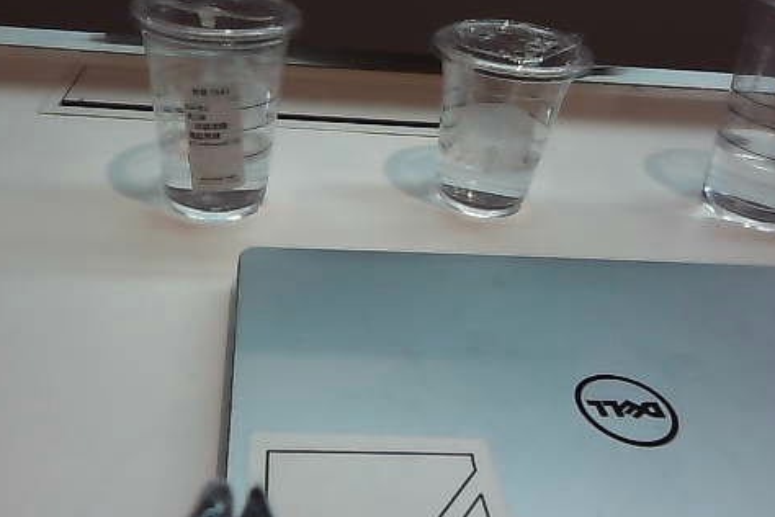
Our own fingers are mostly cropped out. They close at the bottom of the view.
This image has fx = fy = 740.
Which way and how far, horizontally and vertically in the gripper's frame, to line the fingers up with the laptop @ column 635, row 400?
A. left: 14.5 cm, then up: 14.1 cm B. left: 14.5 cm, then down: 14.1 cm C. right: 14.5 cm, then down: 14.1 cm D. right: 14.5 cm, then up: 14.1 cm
C. right: 14.5 cm, then down: 14.1 cm
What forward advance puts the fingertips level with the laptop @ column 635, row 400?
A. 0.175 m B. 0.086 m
A. 0.175 m
